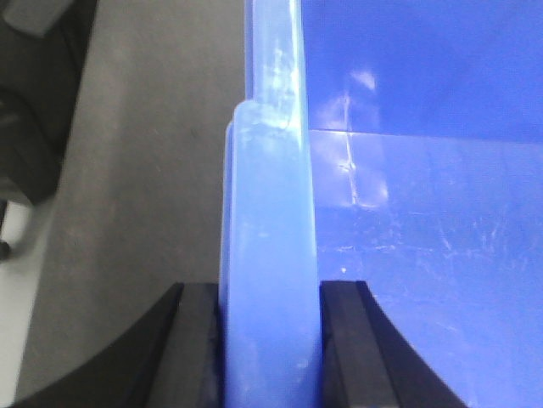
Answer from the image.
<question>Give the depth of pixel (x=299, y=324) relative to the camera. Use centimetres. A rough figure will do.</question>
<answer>10 centimetres</answer>
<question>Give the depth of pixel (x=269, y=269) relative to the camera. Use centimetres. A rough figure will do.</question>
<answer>10 centimetres</answer>
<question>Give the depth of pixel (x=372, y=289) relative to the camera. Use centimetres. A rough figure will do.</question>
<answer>28 centimetres</answer>
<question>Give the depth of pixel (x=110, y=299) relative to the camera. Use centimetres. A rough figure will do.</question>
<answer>39 centimetres</answer>
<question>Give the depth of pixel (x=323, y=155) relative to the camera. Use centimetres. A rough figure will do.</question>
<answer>32 centimetres</answer>
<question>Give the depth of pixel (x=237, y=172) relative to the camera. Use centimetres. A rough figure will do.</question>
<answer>11 centimetres</answer>
